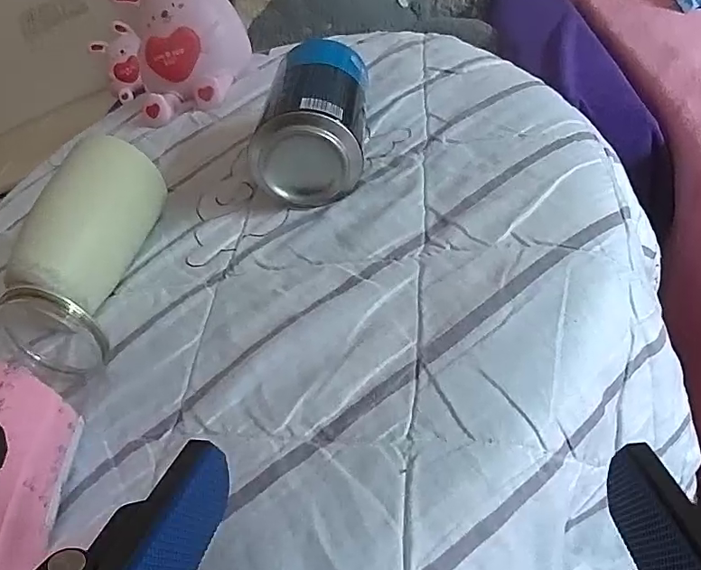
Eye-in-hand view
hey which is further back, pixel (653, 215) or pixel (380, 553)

Pixel (653, 215).

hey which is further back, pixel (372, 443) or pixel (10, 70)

Pixel (10, 70).

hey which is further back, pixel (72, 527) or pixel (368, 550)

Pixel (72, 527).

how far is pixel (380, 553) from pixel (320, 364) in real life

3.4 in.

